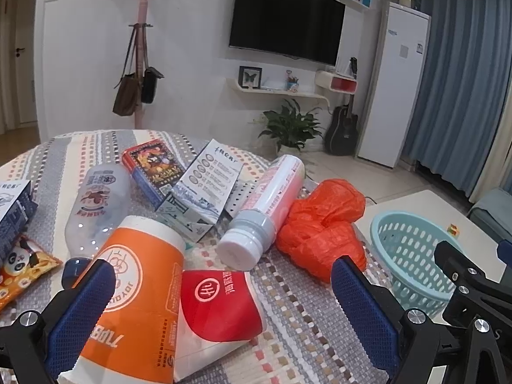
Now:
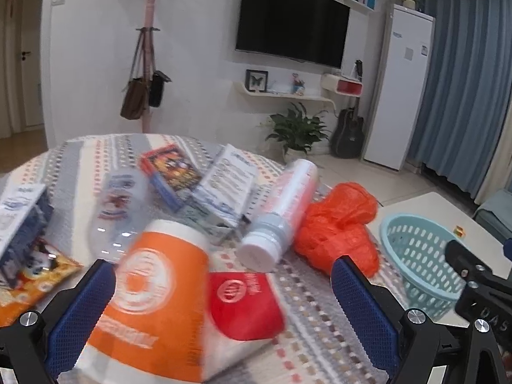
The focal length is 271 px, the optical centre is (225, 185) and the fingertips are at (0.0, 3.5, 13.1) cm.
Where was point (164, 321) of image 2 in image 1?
[132, 320]
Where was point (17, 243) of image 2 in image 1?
out of view
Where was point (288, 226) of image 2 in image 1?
[270, 224]
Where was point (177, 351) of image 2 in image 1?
[147, 351]
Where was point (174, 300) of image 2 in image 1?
[142, 298]
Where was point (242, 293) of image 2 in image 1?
[217, 292]
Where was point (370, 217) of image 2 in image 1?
[357, 214]
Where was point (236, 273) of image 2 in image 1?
[214, 271]
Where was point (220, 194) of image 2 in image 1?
[201, 190]
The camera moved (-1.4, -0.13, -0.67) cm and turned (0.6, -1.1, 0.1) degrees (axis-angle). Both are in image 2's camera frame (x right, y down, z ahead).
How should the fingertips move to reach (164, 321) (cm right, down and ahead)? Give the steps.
Same point in image 1: (132, 320)
Lens distortion: too large to triangulate
Estimated depth: about 13.8 cm
Right of the camera: about -3.5 cm
Down from the camera: about 7.8 cm
From the fingertips = (right, down, depth) - fingertips = (-3.5, 7.8, 13.8) - (0.0, 3.5, 13.1) = (-3.5, 4.3, 0.7) cm
Would the fingertips close on that exact spot? no
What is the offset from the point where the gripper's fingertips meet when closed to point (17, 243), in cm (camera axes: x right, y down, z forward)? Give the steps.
Same point in image 1: out of view, so can't triangulate
Estimated depth: about 19.3 cm
Right of the camera: about -19.4 cm
Down from the camera: about 5.4 cm
From the fingertips = (right, down, depth) - fingertips = (-19.4, 5.4, 19.3) - (0.0, 3.5, 13.1) = (-19.4, 1.9, 6.2) cm
Would the fingertips close on that exact spot? no
